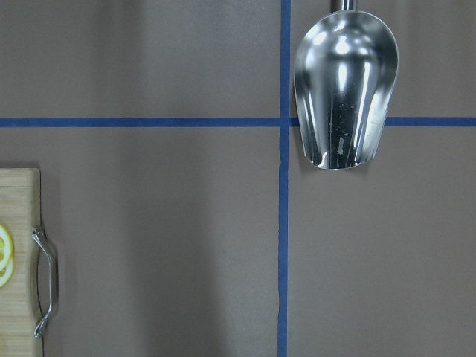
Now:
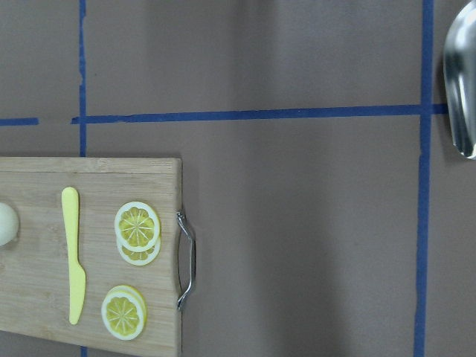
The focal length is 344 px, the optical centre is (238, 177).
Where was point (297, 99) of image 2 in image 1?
[165, 107]
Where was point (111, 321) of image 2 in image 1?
out of view
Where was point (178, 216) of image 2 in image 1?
[35, 232]
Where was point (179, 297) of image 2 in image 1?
[38, 322]
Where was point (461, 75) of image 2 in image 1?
[310, 92]
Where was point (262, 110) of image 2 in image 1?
[130, 117]
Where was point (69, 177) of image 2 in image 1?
out of view
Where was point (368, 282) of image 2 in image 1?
[236, 288]
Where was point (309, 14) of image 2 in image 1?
[175, 22]
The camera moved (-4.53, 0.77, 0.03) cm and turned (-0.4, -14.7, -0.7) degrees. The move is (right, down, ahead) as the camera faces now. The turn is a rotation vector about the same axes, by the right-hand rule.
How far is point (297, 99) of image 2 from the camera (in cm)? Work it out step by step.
Match in image 1: (165, 107)
Lens distortion: small
Corrected for the turn = (165, 107) rotated by (0.4, 14.7, 0.7) degrees = (255, 106)
Shift in x = 255 - 297 = -42 px
Pixels from centre = 255 - 238 = 17 px
Depth = (focal length * move right - pixels from centre * move ahead) / shift = (344 * (-4.53) - 17 * 0.03) / (-42) = (-1558.32 - 0.51) / (-42) = -1558.83 / (-42) = 37.1 cm
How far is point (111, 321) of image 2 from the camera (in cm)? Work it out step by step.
Match in image 1: out of view, so can't triangulate
Depth by eye ≈ 41.7 cm
